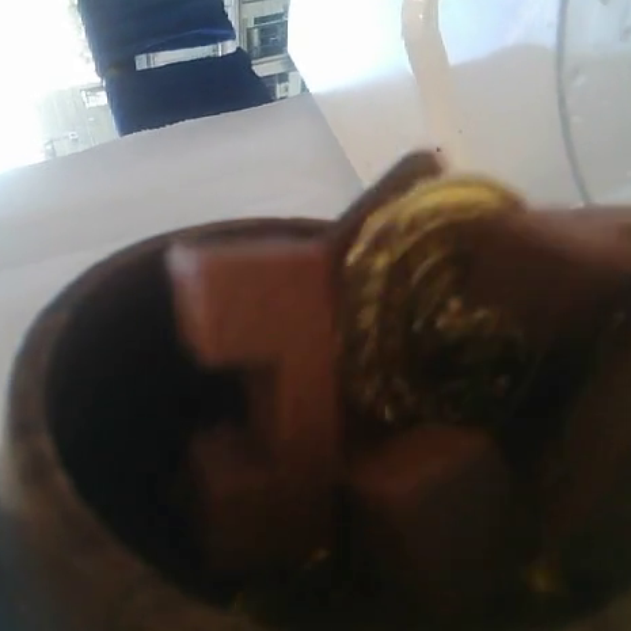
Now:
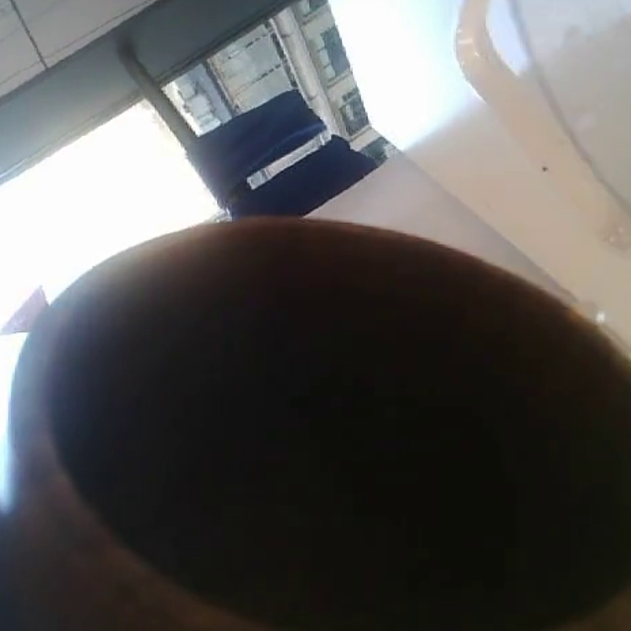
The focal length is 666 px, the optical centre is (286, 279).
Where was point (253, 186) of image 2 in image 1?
[138, 66]
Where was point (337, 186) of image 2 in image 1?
[225, 102]
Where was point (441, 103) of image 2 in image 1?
[366, 58]
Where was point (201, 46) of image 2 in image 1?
out of view
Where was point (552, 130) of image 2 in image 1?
[460, 124]
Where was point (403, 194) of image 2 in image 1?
[296, 133]
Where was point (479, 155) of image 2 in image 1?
[382, 122]
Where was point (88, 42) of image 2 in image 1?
out of view
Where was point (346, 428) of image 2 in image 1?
moved
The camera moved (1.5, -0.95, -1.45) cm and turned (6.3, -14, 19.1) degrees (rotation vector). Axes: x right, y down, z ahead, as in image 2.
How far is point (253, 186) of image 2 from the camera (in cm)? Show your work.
In image 1: (138, 66)
Lens distortion: small
Corrected for the turn = (138, 66) rotated by (-6.3, 14, -19.1) degrees = (256, 179)
Disparity in y = 179 - 186 = -7 px, too small to triangulate
Estimated depth ~ 152.2 cm
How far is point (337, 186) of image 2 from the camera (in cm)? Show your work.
In image 1: (225, 102)
Lens distortion: small
Corrected for the turn = (225, 102) rotated by (-6.3, 14, -19.1) degrees = (344, 180)
Disparity in x = 344 - 337 = 7 px, too small to triangulate
Estimated depth ~ 139.0 cm
